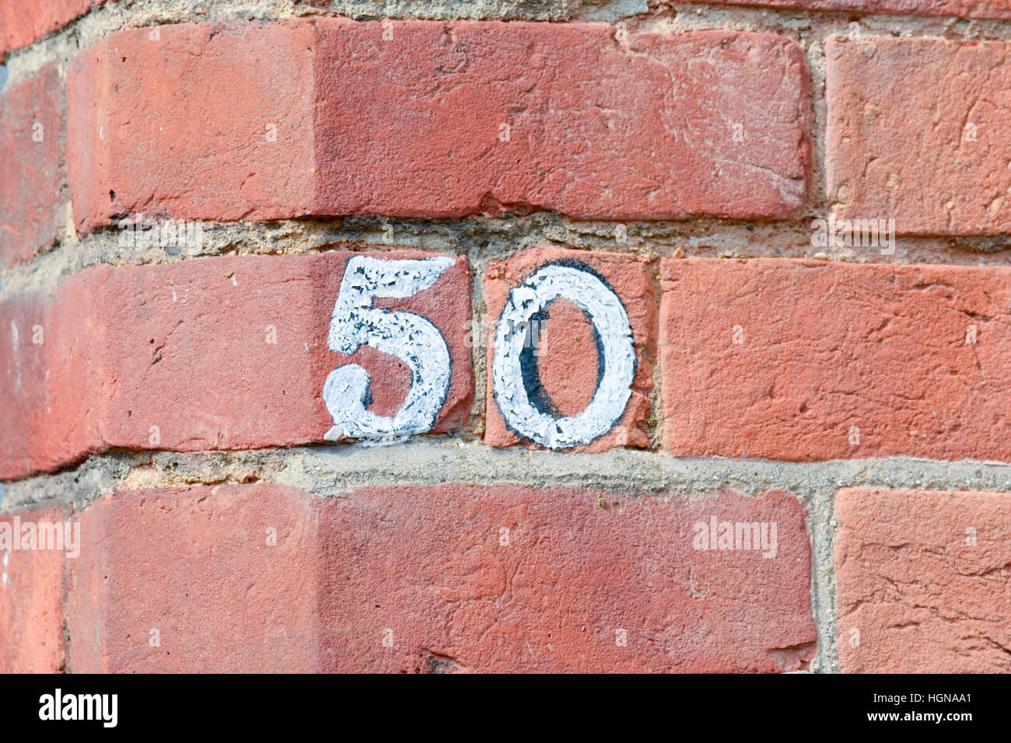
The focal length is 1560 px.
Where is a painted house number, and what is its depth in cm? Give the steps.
Position in the image: (438, 359)
Edge pixels: (329, 343), (635, 362)
Span in pixels = sqrt((635 - 329)^2 + (362 - 343)^2) = 307 px
Actual span: about 9.2 cm
Depth = focal length * actual span / span in pixels = 1560 * 9.2 / 307 = 46.7 cm
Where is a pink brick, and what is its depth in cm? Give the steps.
Position in the image: (437, 120)
Edge pixels: (68, 125), (806, 120)
Span in pixels = sqrt((806 - 68)^2 + (125 - 120)^2) = 738 px
Actual span: about 22.3 cm
Depth = focal length * actual span / span in pixels = 1560 * 22.3 / 738 = 47.1 cm
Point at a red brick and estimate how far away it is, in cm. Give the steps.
Position in the image: (437, 580)
Edge pixels: (73, 580), (806, 585)
Span in pixels = sqrt((806 - 73)^2 + (585 - 580)^2) = 733 px
Actual span: about 21.7 cm
Depth = focal length * actual span / span in pixels = 1560 * 21.7 / 733 = 46.2 cm
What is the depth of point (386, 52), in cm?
46.9
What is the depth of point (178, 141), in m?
0.47
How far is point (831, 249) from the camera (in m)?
0.48
